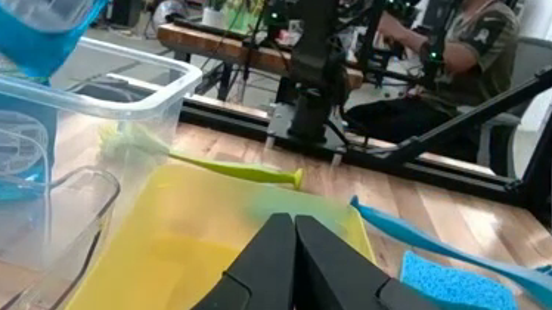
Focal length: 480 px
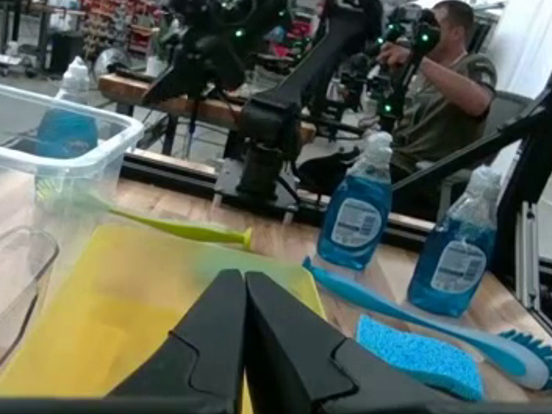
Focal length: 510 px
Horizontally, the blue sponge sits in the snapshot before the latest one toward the right.
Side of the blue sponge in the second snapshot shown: right.
